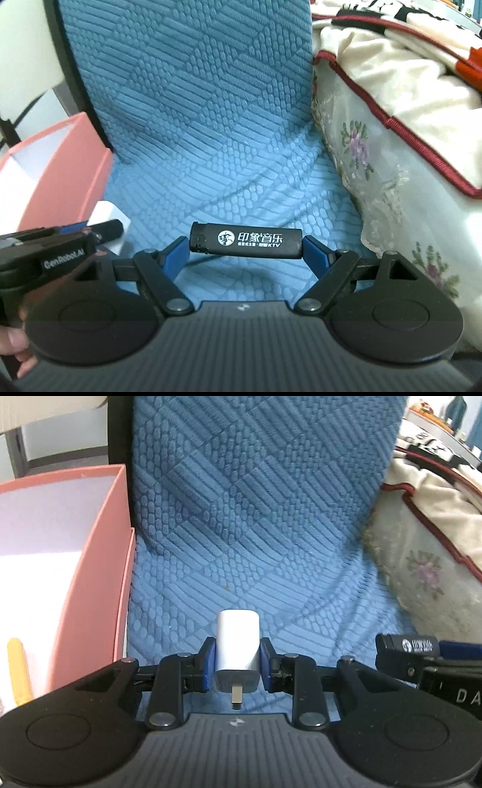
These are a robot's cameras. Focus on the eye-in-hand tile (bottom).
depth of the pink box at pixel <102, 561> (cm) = 18
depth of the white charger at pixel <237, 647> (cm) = 13
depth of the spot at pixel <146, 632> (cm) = 23
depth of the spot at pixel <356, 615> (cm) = 30
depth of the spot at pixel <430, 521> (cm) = 28
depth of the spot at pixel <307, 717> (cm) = 6
